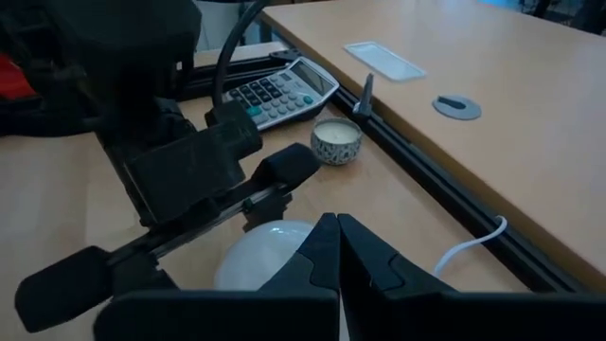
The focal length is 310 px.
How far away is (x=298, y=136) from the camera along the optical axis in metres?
0.419

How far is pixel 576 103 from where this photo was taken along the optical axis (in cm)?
51.0

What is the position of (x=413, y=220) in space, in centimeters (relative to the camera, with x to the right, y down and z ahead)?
(11.2, 5.1, 32.0)

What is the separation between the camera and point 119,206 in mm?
320

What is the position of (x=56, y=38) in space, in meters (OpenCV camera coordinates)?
(-0.108, -0.057, 0.131)

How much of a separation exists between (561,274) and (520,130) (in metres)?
0.256

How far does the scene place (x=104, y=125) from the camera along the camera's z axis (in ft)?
0.538

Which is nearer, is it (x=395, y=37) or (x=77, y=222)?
(x=77, y=222)

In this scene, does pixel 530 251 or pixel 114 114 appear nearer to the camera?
pixel 114 114

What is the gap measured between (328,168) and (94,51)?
28.1 cm

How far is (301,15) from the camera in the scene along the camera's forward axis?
2.730 ft

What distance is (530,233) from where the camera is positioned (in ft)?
1.051

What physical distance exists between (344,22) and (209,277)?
2.434 ft

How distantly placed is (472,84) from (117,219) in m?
0.585

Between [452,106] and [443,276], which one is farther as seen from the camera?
[452,106]

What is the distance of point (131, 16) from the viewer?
0.410 ft

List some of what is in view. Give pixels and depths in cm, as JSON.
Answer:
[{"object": "calculator", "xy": [279, 90], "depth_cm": 46.4}, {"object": "small round tin", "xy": [337, 141], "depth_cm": 36.1}]

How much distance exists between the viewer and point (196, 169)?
5.99 inches
